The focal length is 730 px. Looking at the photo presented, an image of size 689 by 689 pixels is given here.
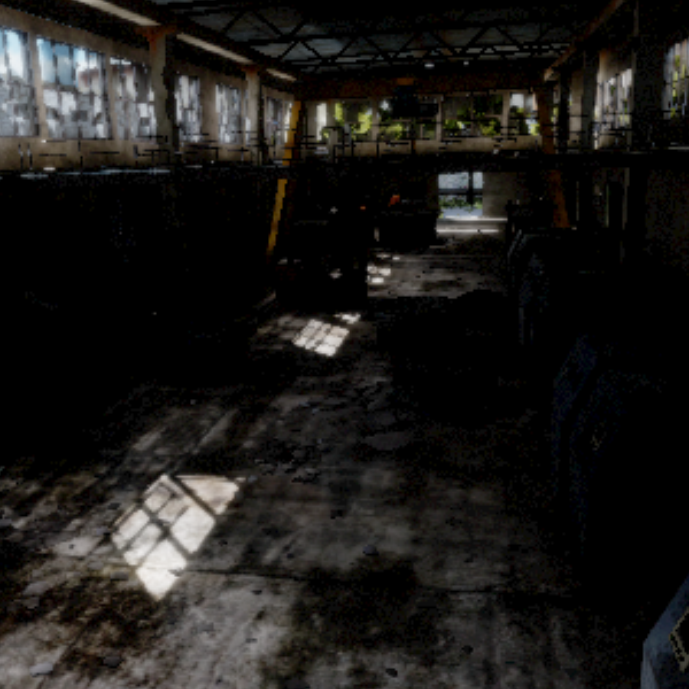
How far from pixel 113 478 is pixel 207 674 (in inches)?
176

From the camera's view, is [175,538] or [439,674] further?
[175,538]

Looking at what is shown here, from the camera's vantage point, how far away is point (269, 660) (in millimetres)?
6354

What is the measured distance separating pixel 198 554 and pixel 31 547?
1.98m

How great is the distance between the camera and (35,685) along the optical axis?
6.08 metres

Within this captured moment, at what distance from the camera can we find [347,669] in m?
6.23

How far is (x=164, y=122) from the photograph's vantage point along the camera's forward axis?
20.1 metres

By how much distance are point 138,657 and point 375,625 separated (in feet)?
7.00

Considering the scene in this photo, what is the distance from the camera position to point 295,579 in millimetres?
7558

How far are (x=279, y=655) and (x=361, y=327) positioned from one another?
12.6 meters

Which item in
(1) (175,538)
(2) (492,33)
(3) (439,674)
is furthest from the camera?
(2) (492,33)

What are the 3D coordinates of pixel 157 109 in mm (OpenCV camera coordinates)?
(-5227, -6490, 20029)

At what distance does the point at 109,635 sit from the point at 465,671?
322 centimetres

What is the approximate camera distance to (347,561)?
788cm

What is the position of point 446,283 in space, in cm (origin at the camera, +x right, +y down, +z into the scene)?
(329, -201, 2439)

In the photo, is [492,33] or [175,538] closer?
[175,538]

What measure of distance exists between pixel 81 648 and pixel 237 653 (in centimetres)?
143

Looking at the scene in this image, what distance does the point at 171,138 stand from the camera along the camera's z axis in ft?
66.2

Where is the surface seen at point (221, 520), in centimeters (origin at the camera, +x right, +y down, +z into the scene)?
(-151, 212, 883)

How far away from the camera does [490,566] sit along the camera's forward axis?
305 inches

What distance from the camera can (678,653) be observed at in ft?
14.5

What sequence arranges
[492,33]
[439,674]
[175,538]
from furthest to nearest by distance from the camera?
[492,33], [175,538], [439,674]
